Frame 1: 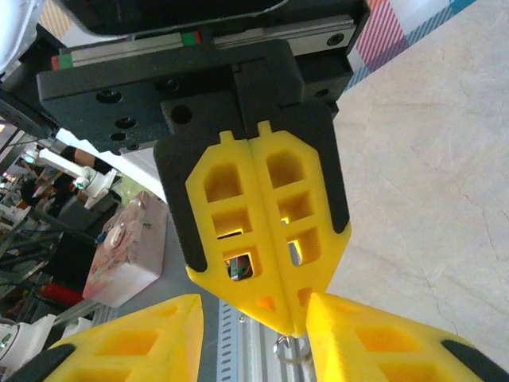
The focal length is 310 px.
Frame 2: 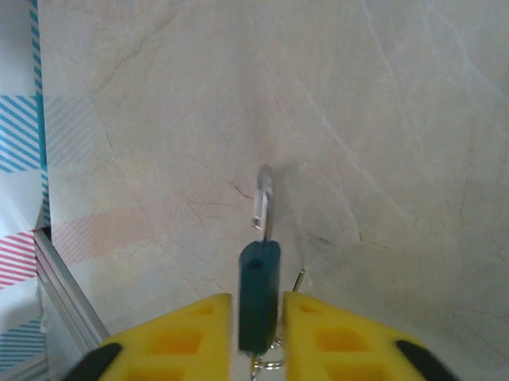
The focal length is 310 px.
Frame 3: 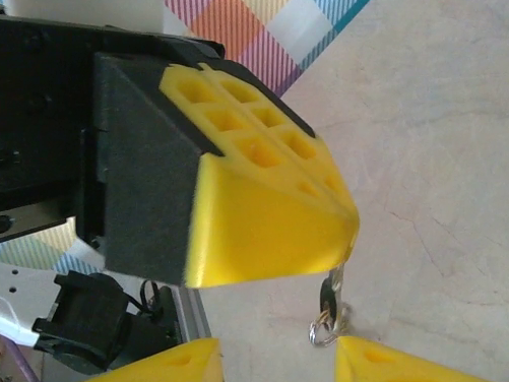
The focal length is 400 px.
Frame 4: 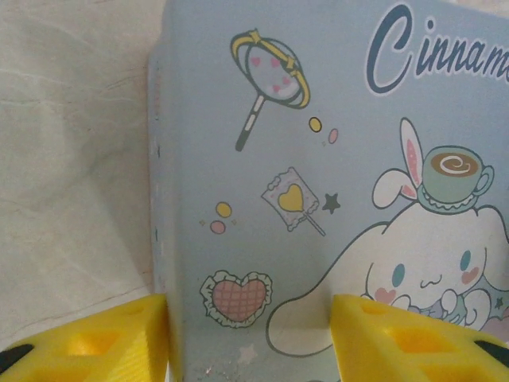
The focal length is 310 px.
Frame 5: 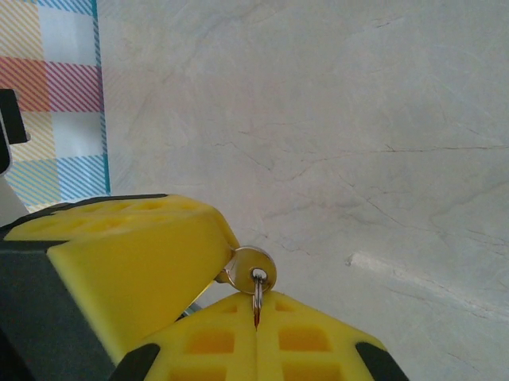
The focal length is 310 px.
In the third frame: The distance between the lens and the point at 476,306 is 261 mm.
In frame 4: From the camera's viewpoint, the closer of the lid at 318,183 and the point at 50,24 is the lid at 318,183.
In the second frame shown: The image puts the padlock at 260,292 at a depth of 89 mm.
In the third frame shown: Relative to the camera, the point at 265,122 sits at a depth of 118 mm.
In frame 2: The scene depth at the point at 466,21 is 69 mm.
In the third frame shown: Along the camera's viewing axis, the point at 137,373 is 73 mm out.
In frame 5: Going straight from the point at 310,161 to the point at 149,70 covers 290 mm.
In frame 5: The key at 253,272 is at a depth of 85 mm.
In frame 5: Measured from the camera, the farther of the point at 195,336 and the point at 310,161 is the point at 310,161.
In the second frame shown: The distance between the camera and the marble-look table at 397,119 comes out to 83 mm.
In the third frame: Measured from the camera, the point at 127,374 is 72 mm away.
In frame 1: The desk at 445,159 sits 398 mm from the camera.
